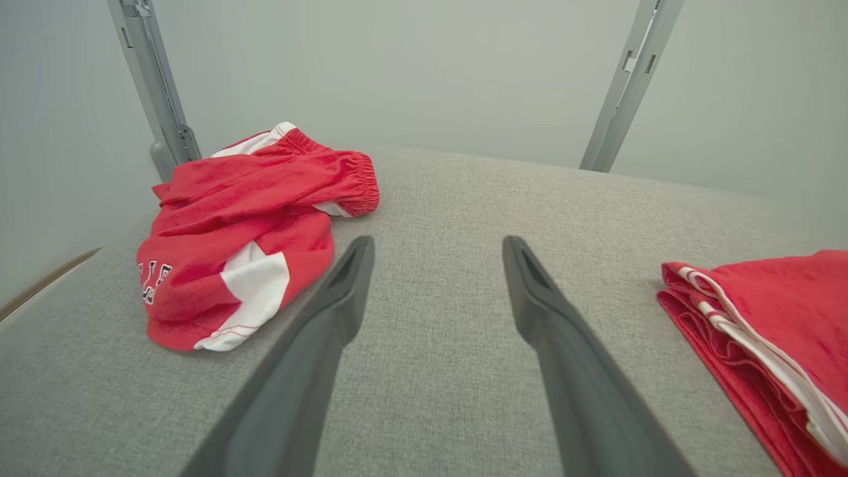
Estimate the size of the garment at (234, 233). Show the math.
Physical span ≈ 17.7 cm
Endpoints: (145, 308), (333, 150)
Span in the image = √((333 − 145)² + (308 − 150)²) = 246 px
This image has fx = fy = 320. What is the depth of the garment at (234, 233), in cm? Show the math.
Distance = focal length × physical span ÷ span in the image = 320 × 17.7 ÷ 246 = 23.0 cm
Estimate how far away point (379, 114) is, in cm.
73.2
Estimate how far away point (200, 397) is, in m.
0.170
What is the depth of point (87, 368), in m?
0.176
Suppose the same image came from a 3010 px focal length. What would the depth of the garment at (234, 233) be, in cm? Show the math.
Distance = focal length × physical span ÷ span in the image = 3010 × 17.7 ÷ 246 = 216.6 cm
